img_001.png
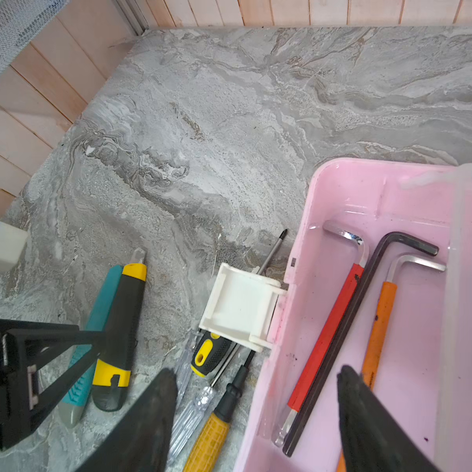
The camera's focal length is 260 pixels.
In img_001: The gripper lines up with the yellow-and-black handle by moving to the left.
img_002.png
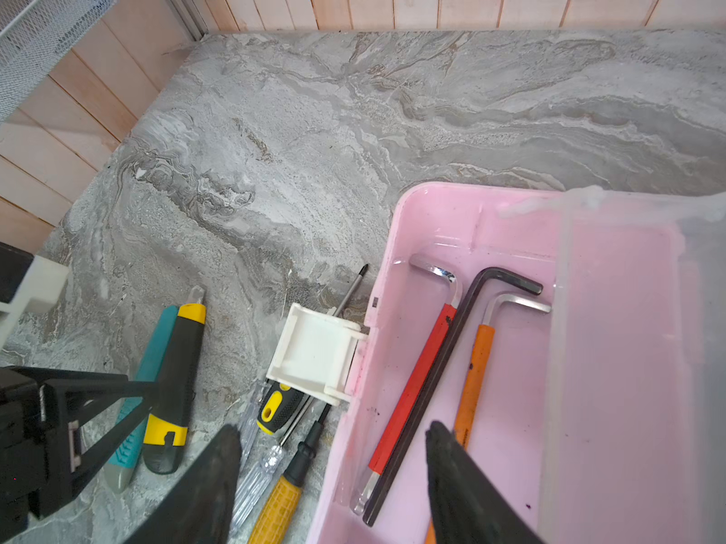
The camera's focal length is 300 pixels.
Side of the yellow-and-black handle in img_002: left.
